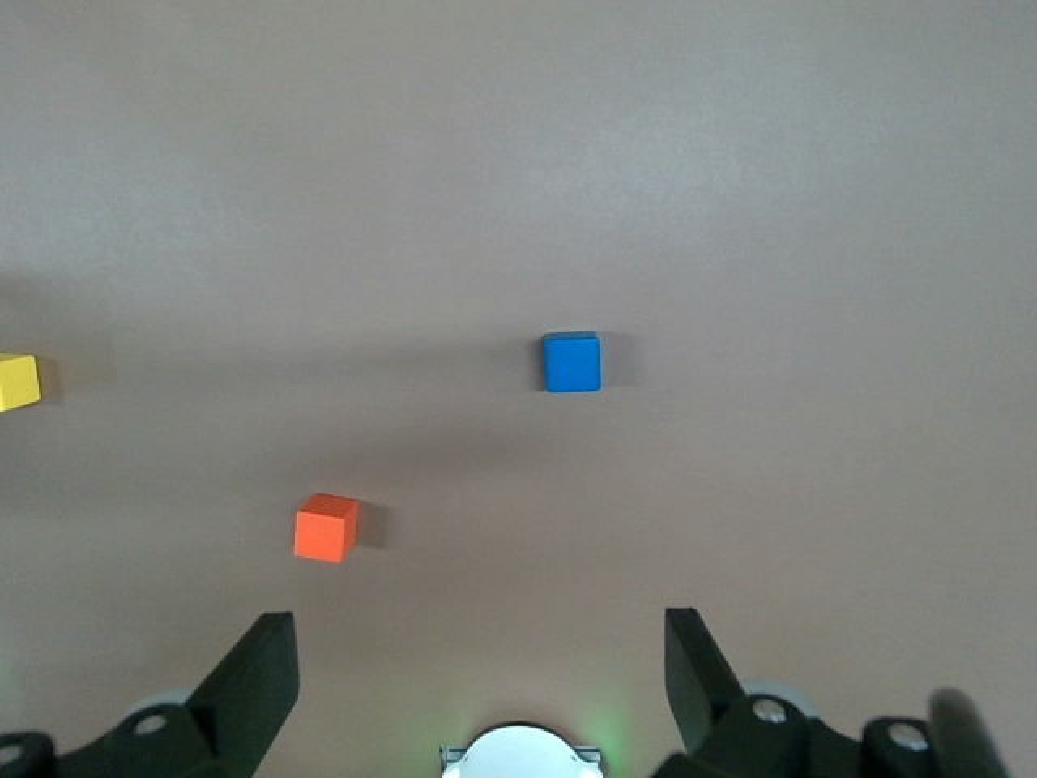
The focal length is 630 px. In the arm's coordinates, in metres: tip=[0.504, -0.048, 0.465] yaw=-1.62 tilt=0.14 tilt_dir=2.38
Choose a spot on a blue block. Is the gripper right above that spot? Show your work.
Blue block: pixel (571, 362)
Spot straight below the gripper: (547, 355)
Offset right in the picture ≈ 0.021 m
Offset up in the picture ≈ -0.006 m
Picture right, in the arm's axes = (cos(yaw), sin(yaw)) = (cos(-1.62), sin(-1.62)) = (-0.049, -0.999)
Picture up, in the arm's axes = (-sin(yaw), cos(yaw)) = (0.999, -0.049)
Move = offset right × picture right + offset up × picture up = 0.021 × (-0.049, -0.999) + (-0.006) × (0.999, -0.049) = (-0.007, -0.021) m
Target = tip + move = (0.504, -0.048) + (-0.007, -0.021) = (0.497, -0.069) m
Length of the move = √((-0.007)² + (-0.021)²) = 0.022 m
Lined up (within 0.02 m)? 0.022 ≥ 0.02, so no
